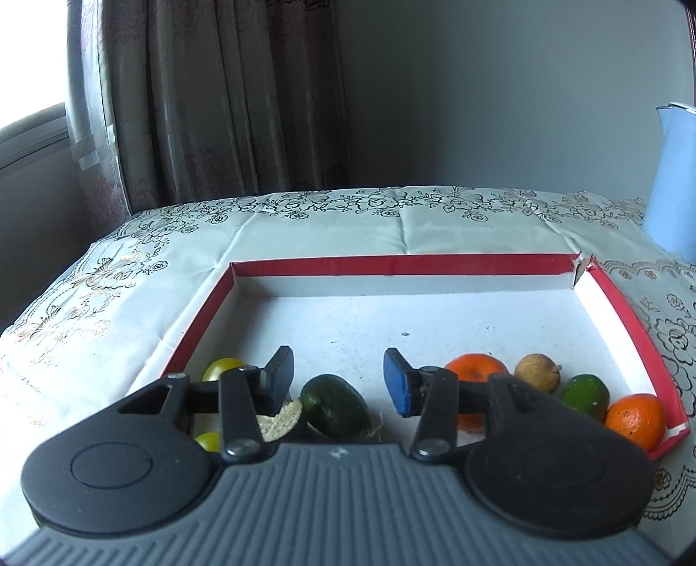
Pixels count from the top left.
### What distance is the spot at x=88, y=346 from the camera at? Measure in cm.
22.6

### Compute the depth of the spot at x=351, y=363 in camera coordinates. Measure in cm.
20.3

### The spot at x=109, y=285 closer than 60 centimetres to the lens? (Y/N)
Y

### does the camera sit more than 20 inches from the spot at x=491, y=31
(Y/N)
Y

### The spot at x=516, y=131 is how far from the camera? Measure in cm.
81.6

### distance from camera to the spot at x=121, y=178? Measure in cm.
50.3

